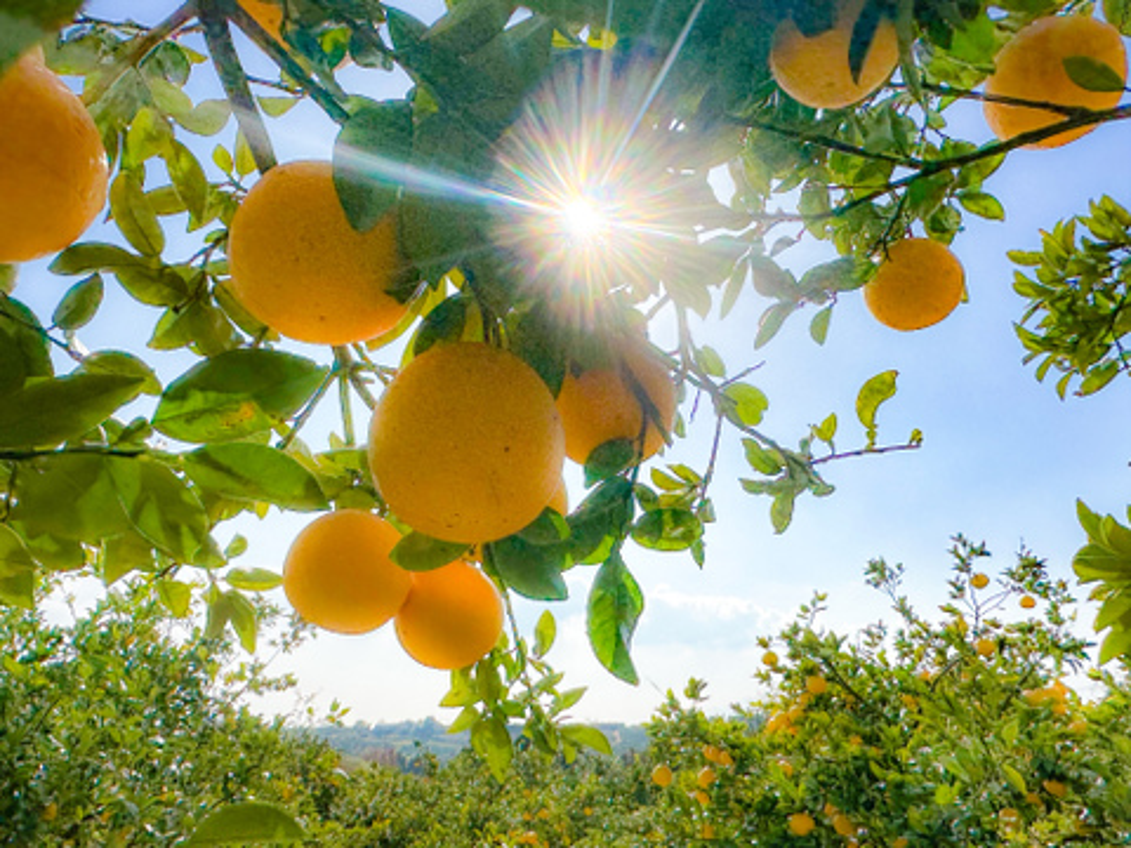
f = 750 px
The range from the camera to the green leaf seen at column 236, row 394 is 32.4 centimetres.
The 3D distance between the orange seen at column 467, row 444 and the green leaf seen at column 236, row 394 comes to 11.3 centimetres.
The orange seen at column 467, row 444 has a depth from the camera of 28.7 centimetres.
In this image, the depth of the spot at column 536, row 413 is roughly 29.6 centimetres.
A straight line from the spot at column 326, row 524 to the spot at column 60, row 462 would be 15.3 centimetres long.
